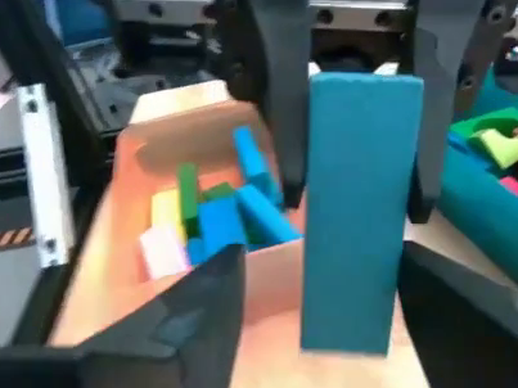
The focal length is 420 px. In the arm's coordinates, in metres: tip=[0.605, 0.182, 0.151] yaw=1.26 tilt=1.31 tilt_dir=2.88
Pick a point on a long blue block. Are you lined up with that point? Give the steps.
Long blue block: pixel (352, 211)
Where the gripper would land if lowered straight down: (318, 266)
Gap right in the image ≈ 0.011 m
Gap up in the image ≈ 0.001 m
Image right, in the arm's axes = (cos(yaw), sin(yaw)) = (cos(1.26), sin(1.26)) = (0.306, 0.952)
Image up, in the arm's axes = (-sin(yaw), cos(yaw)) = (-0.952, 0.306)
Move = gap right * image right + gap up * image up = 0.011 * (0.306, 0.952) + 0.001 * (-0.952, 0.306) = (0.002, 0.011) m
Goal = tip + move = (0.605, 0.182) + (0.002, 0.011) = (0.607, 0.193) m
Length of the move = sqrt(0.002^2 + 0.011^2) = 0.011 m
Lined up (within 0.02 m)? 0.011 < 0.02, so yes
